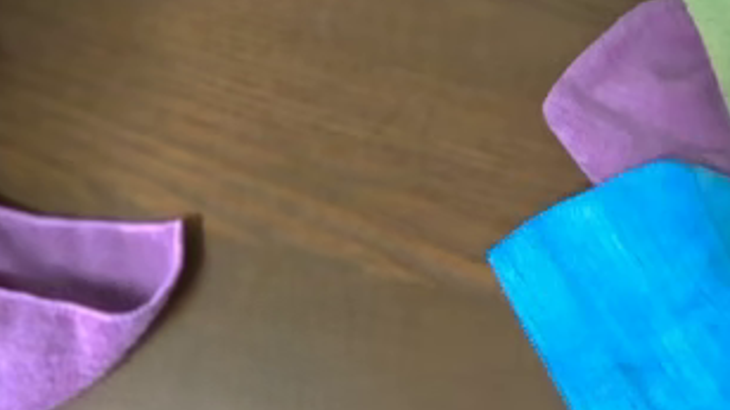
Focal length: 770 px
Is the surface at (615, 98) less than 240 mm away from where the picture was taken? Write 1 for yes and 0 for no.
Answer:
0
distance camera the surface at (145, 53)
Answer:
Around 501 mm
Depth of the surface at (136, 354) from the viewer?
Answer:
Around 451 mm
The surface at (719, 252) or the surface at (93, 8), which one's closer?
Answer:
The surface at (719, 252)
Does the surface at (709, 5) fall at a range of less than 800 mm from the camera? Write 1 for yes and 0 for no.
Answer:
1
Looking at this photo, what's the depth of the surface at (95, 5)?
Answer:
Around 512 mm
